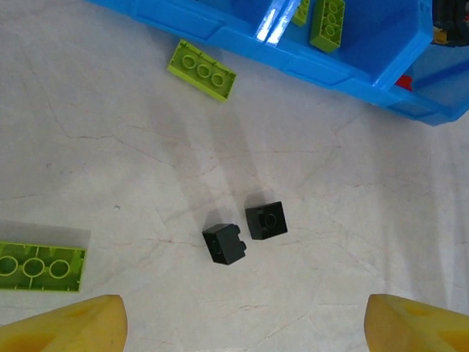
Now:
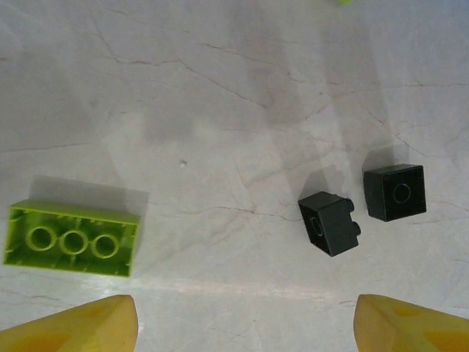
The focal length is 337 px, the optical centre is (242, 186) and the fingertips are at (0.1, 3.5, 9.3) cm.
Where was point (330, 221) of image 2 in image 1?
[225, 240]
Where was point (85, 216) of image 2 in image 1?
[43, 245]
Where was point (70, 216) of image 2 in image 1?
[32, 246]
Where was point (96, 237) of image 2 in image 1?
[51, 262]
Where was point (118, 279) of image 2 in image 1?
[70, 295]
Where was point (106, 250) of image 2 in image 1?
[60, 272]
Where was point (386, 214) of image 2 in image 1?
[262, 235]
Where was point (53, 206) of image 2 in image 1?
[15, 241]
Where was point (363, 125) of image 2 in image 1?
[242, 178]
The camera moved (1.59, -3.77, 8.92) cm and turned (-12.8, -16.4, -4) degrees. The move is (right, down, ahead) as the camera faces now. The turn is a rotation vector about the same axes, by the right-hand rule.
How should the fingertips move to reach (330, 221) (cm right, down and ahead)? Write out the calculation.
In image 1: (225, 240)
Lens distortion: small
With the camera's turn undone = (225, 240) rotated by (12.8, 16.4, 4) degrees = (322, 166)
Parallax in y = 166 - 221 = -55 px
Pixels from centre = 166 - 186 = -20 px
Depth = (focal length · move down - pixels from centre · move ahead) / parallax = (337 · (-3.77) - (-20) · 8.92) / (-55) = (-1270.49 - (-178.4)) / (-55) = -1092.09 / (-55) = 19.9 cm
Right of the camera = (x - centre x) · depth / focal length = (330 - 242) · 19.9 / 337 = 5.2 cm
Down from the camera = (y - centre y) · depth / focal length = (221 - 186) · 19.9 / 337 = 2.1 cm
Offset = (right, down, depth) - fingertips = (5.2, 2.1, 19.9) - (0.1, 3.5, 9.3) = (5.1, -1.4, 10.6) cm
Between the fingers? no
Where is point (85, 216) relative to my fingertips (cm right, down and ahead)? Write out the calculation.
In image 1: (43, 245)
Lens distortion: small
With the camera's turn undone = (43, 245) rotated by (12.8, 16.4, 4) degrees = (158, 157)
Parallax in x = 158 - 85 = 73 px
Pixels from centre = 158 - 242 = -84 px
Depth = (focal length · move right - pixels from centre · move ahead) / parallax = (337 · 1.59 - (-84) · 8.92) / 73 = (535.83 - (-749.28)) / 73 = 1285.11 / 73 = 17.6 cm
Right of the camera = (x - centre x) · depth / focal length = (85 - 242) · 17.6 / 337 = -8.2 cm
Down from the camera = (y - centre y) · depth / focal length = (216 - 186) · 17.6 / 337 = 1.6 cm
Offset = (right, down, depth) - fingertips = (-8.2, 1.6, 17.6) - (0.1, 3.5, 9.3) = (-8.3, -1.9, 8.3) cm
Between the fingers? no
